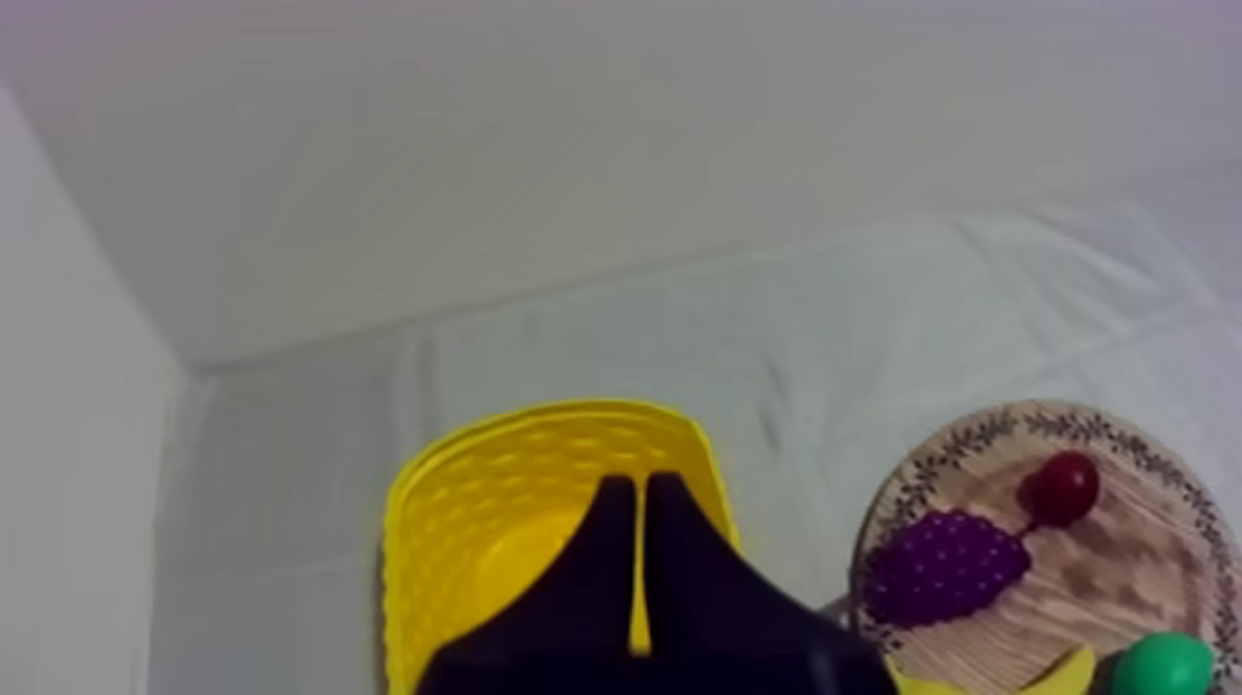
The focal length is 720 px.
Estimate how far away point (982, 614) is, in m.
0.417
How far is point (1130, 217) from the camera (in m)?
0.656
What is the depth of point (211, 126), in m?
0.474
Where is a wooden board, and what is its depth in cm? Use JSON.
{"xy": [1132, 577], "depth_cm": 40.9}
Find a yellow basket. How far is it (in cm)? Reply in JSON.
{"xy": [488, 498], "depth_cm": 46.9}
